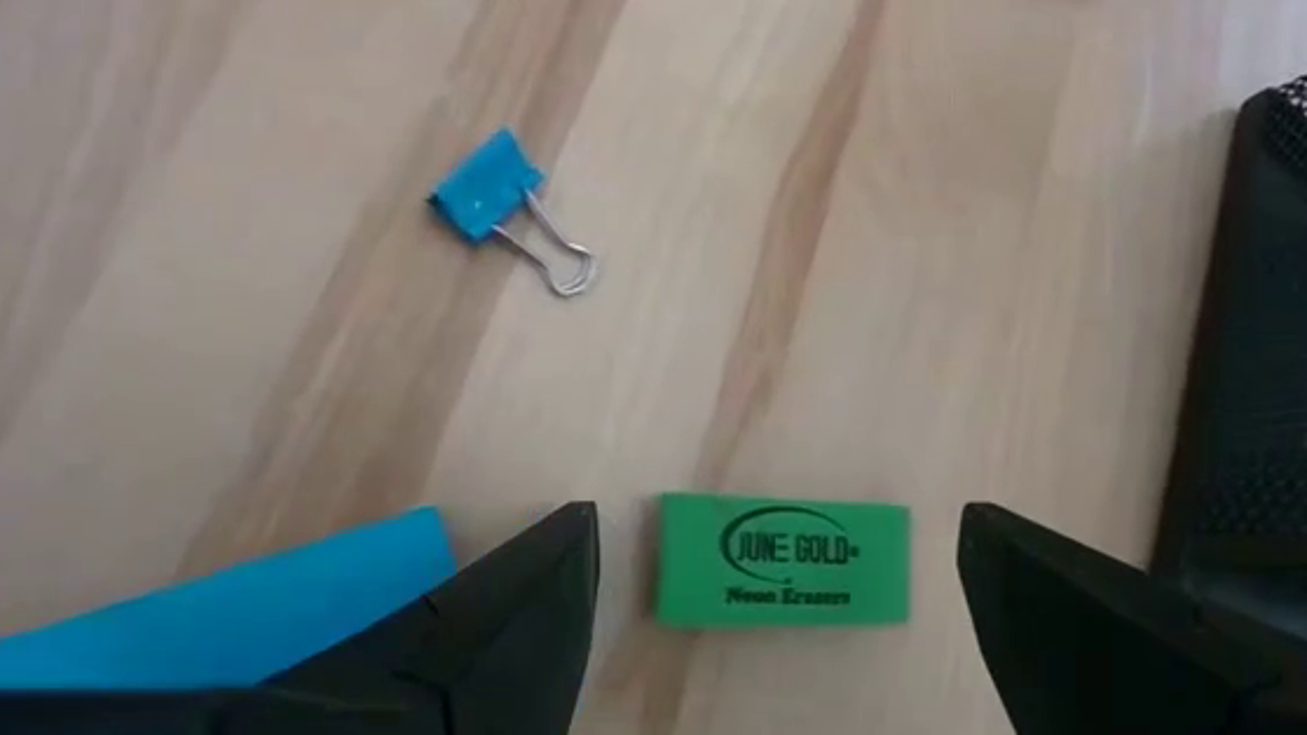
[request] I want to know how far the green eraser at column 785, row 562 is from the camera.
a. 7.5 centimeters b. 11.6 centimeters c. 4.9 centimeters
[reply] b
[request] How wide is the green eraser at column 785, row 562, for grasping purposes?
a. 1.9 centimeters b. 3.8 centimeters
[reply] a
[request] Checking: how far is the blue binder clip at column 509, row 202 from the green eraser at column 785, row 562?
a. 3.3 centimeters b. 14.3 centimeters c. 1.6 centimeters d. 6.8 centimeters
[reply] d
